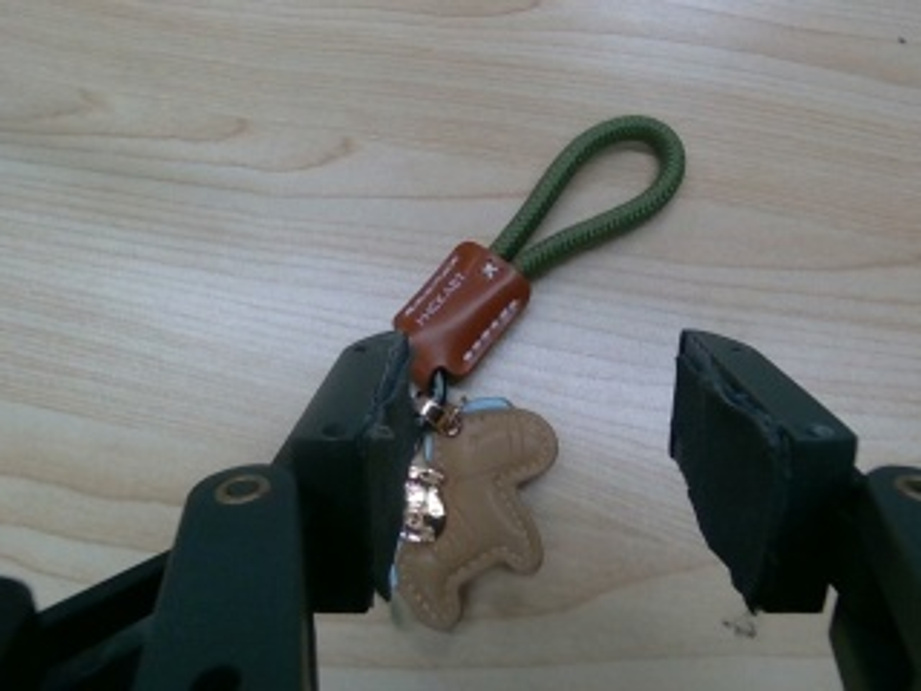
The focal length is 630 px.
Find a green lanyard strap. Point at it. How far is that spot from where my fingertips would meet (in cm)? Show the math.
Where the fingertips would meet: at (543, 381), depth ≈ 11.2 cm
Green lanyard strap: at (631, 128), depth ≈ 18.1 cm
Forward = object depth - fingertip depth = 18.1 - 11.2 = 6.9 cm
Right of the fingertips ≈ 3.1 cm
Down from the fingertips ≈ -6.9 cm
Straight-line distance = √(forward² + right² + down²) = √(6.9² + 3.1² + (-6.9)²) = 10.2 cm
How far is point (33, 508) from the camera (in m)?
0.163
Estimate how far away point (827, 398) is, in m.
0.168
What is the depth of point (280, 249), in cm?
18.0
